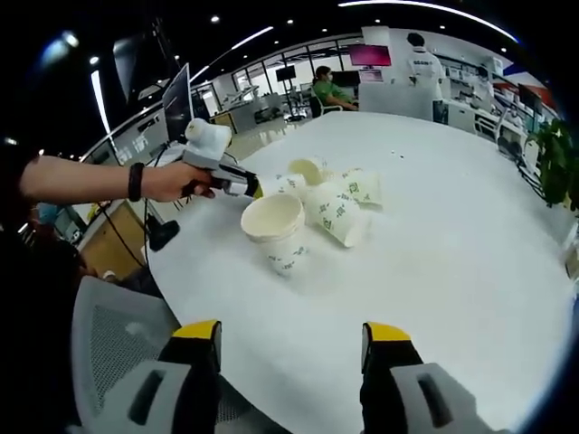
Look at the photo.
Is the surface at (327, 382) less than 8.1 cm from the camera?
Answer:
No
In terms of distance to the camera, which is greater: the surface at (407, 318) or the surface at (268, 136)? Tell me briefly.
Answer:
Probably the surface at (268, 136).
For the surface at (208, 99) and the surface at (321, 159), how much farther from the camera is the first? Tell me briefly.
Answer:
393.2 cm farther.
